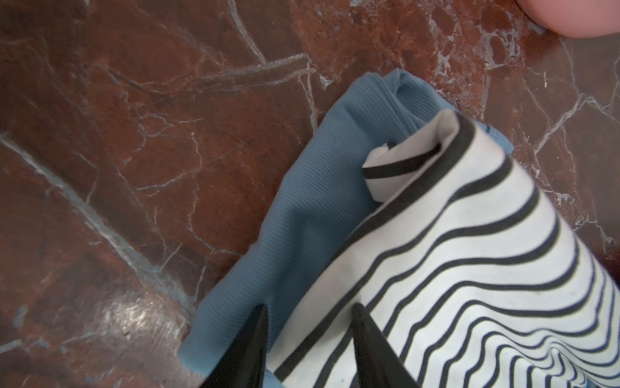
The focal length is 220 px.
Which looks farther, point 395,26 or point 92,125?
point 395,26

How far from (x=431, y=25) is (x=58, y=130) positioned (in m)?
0.211

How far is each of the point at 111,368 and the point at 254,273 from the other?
8.0 cm

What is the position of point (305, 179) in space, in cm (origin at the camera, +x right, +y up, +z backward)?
(-0.1, 0.6, -10.2)

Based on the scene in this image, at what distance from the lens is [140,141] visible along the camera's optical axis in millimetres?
100

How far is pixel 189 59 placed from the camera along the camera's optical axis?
0.104 meters

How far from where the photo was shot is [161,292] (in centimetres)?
10.4

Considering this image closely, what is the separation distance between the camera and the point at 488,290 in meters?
0.103

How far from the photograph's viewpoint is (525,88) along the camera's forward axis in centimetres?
17.5

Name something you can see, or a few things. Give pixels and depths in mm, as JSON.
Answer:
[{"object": "blue cloth", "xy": [319, 201], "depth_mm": 103}]

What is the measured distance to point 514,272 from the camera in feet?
0.290

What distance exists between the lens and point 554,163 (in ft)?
0.628

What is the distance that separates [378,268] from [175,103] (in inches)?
4.48

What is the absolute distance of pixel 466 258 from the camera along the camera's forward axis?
0.092 metres

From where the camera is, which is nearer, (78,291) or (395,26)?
(78,291)

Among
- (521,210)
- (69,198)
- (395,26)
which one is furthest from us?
(395,26)

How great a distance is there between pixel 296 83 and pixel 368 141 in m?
0.050

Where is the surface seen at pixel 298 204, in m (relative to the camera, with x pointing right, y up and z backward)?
(-0.005, -0.005, -0.100)
